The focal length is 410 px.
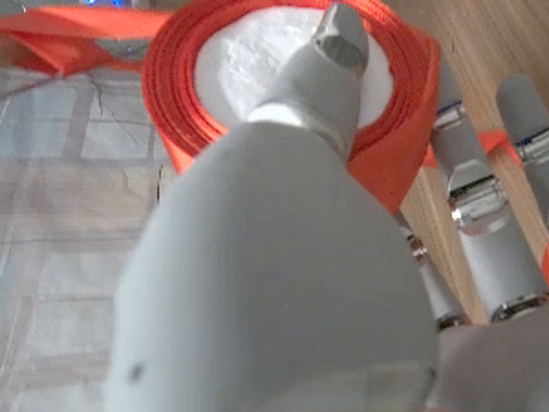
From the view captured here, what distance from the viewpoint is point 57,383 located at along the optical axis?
23.80 inches

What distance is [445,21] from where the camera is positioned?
1.221 ft

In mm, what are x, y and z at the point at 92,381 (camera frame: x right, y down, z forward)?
(-235, 219, 607)

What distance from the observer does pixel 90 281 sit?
2.283 ft

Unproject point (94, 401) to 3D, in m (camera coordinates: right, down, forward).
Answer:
(-0.228, 0.240, 0.594)

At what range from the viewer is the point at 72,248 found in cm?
72.8

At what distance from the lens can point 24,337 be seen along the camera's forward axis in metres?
0.639

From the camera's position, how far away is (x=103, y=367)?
2.034ft

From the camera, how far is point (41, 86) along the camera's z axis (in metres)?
0.938

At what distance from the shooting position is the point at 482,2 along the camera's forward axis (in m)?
0.312

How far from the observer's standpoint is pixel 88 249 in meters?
0.727

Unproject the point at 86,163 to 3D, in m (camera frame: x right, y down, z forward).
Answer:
(-0.321, -0.066, 0.832)
